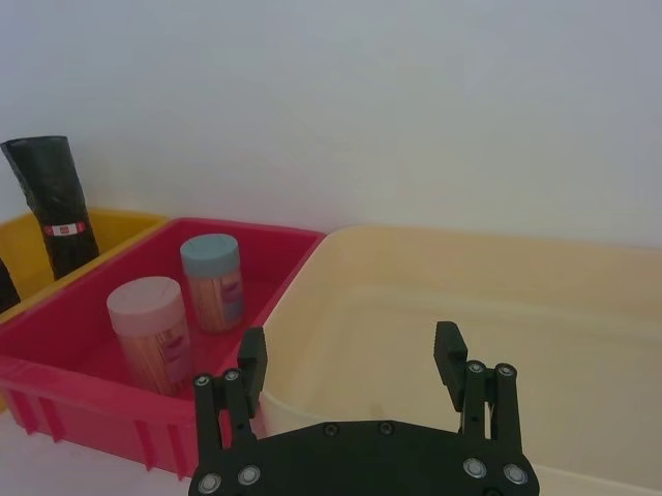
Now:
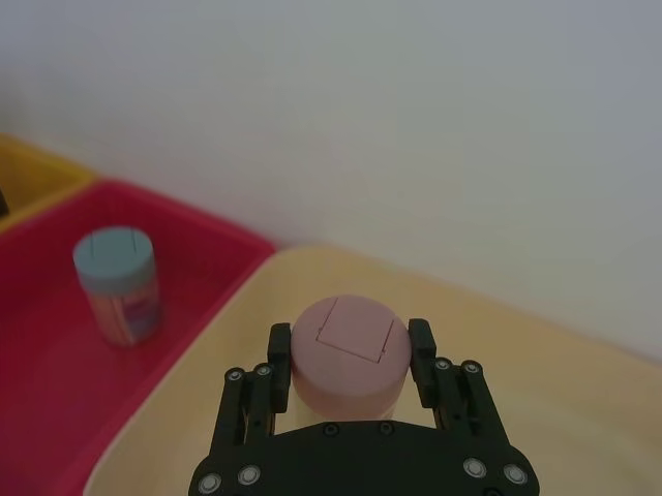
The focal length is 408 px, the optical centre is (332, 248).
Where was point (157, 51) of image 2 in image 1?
[217, 107]
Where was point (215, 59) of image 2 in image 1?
[262, 102]
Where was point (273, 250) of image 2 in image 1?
[324, 235]
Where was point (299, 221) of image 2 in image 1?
[339, 212]
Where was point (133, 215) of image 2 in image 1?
hidden
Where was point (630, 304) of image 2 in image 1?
[602, 201]
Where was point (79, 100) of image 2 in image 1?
[154, 161]
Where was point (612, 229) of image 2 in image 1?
[568, 145]
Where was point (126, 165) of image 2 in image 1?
[192, 205]
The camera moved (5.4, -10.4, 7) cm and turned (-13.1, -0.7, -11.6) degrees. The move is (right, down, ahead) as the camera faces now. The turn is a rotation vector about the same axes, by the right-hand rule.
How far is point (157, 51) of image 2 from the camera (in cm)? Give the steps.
Match in image 1: (217, 107)
Lens distortion: small
Without the rotation = (217, 107) rotated by (13.1, 0.7, 11.6) degrees = (253, -31)
Disparity in x = 253 − 157 = 96 px
Pixels from centre = 253 − 332 = -79 px
Depth = (focal length × move right − pixels from centre × move ahead) / disparity = (408 × 5.4 − (-79) × 7) / 96 = (2203.2 − (-553)) / 96 = 2756.2 / 96 = 28.7 cm
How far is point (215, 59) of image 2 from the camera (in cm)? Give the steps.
Match in image 1: (262, 102)
Lens distortion: small
Without the rotation = (262, 102) rotated by (13.1, 0.7, 11.6) degrees = (304, -27)
Disparity in x = 304 − 215 = 89 px
Pixels from centre = 304 − 332 = -28 px
Depth = (focal length × move right − pixels from centre × move ahead) / disparity = (408 × 5.4 − (-28) × 7) / 89 = (2203.2 − (-196)) / 89 = 2399.2 / 89 = 27.0 cm
